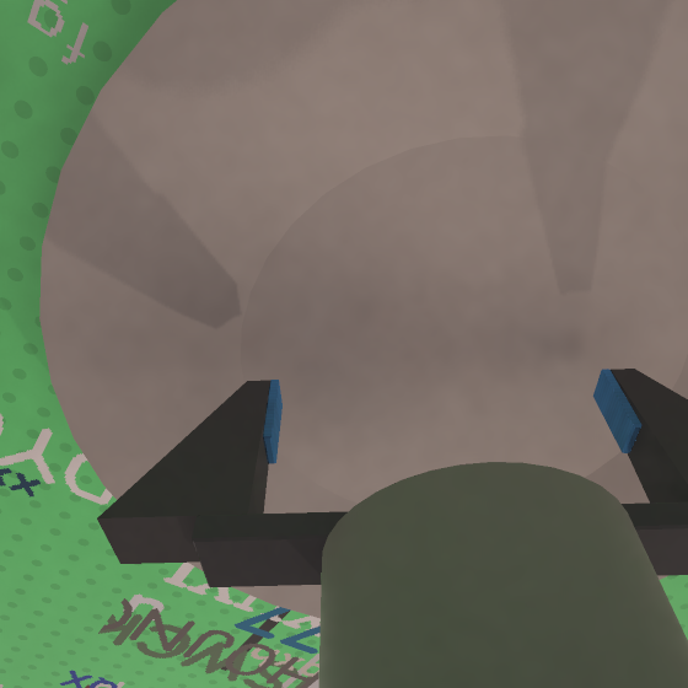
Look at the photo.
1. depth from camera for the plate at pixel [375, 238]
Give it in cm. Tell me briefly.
That's 14.4 cm.
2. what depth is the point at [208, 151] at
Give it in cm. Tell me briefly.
About 12.4 cm from the camera.
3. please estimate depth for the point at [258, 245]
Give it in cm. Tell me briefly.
Roughly 14.3 cm from the viewpoint.
